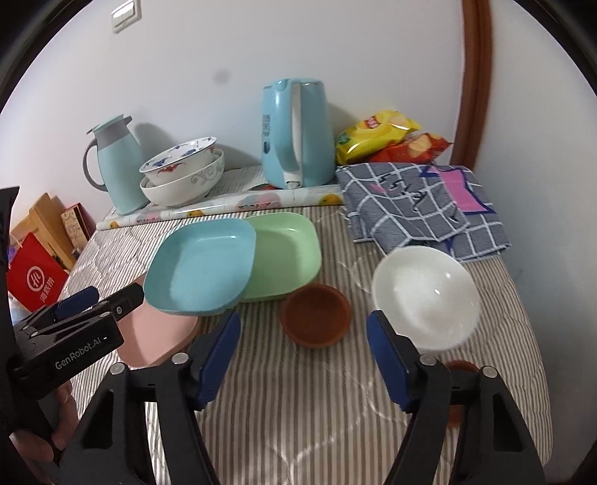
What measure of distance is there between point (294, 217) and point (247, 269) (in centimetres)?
12.9

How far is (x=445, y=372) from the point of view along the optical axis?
6.4 centimetres

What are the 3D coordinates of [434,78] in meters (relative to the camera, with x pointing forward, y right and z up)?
(0.351, 0.305, 0.412)

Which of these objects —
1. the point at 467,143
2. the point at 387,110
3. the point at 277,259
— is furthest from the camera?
the point at 467,143

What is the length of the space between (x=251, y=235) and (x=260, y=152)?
0.335 m

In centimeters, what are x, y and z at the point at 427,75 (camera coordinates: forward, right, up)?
(34.9, 28.6, 41.5)

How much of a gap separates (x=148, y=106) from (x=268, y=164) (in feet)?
1.230

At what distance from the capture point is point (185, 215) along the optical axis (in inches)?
15.37

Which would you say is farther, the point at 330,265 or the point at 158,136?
the point at 158,136

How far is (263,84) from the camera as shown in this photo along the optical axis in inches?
15.23

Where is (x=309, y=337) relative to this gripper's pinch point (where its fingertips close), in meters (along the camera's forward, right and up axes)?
(0.091, 0.005, -0.047)

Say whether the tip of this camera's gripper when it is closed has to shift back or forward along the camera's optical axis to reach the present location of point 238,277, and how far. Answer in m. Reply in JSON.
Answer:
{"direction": "forward", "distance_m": 0.111}

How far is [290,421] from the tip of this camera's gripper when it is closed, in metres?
0.134

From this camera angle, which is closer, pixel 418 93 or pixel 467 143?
pixel 418 93

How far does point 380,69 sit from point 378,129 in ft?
0.528

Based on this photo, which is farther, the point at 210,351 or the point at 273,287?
the point at 273,287

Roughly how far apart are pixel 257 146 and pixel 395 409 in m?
0.561

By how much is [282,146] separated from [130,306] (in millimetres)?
276

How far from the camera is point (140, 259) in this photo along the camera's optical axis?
341 millimetres

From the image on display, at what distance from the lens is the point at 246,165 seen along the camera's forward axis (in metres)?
0.532

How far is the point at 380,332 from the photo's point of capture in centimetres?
9.4

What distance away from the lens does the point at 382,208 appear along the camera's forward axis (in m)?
0.278

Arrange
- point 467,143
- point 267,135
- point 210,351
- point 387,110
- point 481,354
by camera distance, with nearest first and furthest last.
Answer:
point 210,351 → point 481,354 → point 267,135 → point 387,110 → point 467,143

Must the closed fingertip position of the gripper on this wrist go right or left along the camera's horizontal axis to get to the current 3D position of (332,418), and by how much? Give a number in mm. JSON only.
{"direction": "right", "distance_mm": 26}

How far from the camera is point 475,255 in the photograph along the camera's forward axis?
0.916 ft

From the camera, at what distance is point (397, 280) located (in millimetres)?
237

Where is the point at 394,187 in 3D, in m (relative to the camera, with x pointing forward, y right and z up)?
(0.327, 0.141, 0.105)
